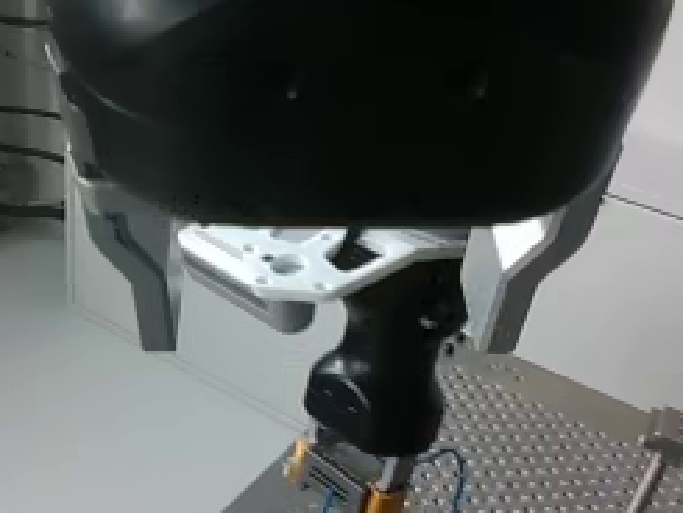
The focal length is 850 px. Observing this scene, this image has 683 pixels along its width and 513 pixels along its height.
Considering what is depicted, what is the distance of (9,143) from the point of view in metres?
2.176

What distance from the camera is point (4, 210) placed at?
86.13 inches

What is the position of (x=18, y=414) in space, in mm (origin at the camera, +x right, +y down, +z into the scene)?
(-659, 322, 1674)

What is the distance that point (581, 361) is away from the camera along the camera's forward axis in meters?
1.393

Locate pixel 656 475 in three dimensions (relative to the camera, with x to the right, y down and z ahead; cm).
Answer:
(24.0, 16.8, 67.3)

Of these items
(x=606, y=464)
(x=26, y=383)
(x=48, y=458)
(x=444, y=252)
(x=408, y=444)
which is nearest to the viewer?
(x=444, y=252)

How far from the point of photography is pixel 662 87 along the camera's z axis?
4.278ft

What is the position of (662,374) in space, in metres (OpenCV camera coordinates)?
(0.482, 0.180, 1.334)

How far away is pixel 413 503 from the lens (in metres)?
0.668

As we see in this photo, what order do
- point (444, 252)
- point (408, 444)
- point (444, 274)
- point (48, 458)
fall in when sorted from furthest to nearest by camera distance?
1. point (48, 458)
2. point (408, 444)
3. point (444, 274)
4. point (444, 252)

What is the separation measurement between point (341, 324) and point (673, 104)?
2.190 feet

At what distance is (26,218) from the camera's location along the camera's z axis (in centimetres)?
235.8

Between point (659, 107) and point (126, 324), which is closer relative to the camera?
point (659, 107)

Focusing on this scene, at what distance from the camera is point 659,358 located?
1326 mm

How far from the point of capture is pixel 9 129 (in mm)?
2172

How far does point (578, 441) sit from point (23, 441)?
119.5 centimetres

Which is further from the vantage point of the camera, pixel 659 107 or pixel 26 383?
pixel 26 383

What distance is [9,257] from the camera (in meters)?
2.173

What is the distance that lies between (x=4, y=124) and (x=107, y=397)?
855mm

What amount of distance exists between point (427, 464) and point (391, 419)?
301mm

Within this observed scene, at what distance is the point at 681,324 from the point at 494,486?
0.699 meters

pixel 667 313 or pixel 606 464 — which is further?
pixel 667 313

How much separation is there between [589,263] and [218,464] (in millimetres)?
805
